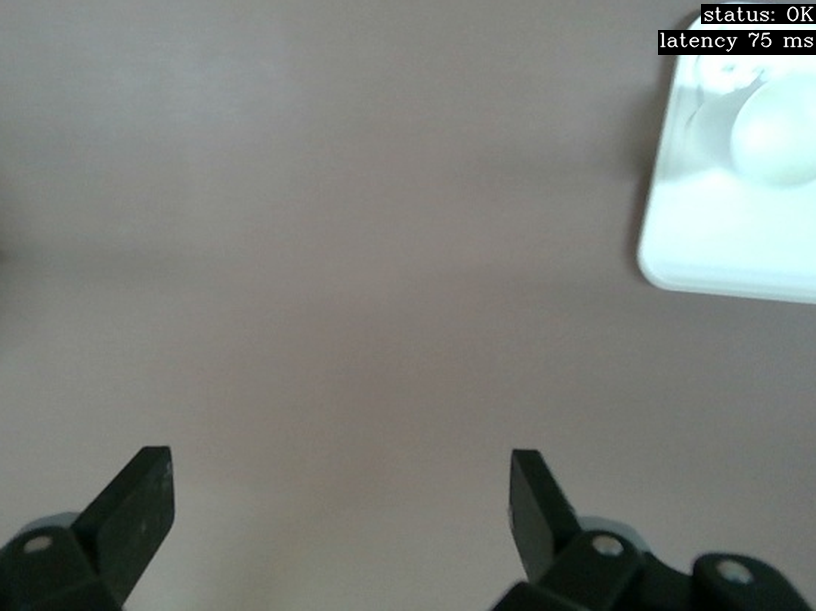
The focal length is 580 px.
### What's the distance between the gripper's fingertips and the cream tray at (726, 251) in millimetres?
431 mm

